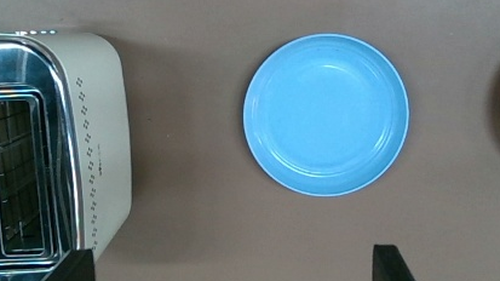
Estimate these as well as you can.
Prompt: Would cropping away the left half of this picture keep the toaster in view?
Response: No

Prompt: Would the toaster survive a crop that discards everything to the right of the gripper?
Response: Yes

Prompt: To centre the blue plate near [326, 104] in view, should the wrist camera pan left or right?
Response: Right

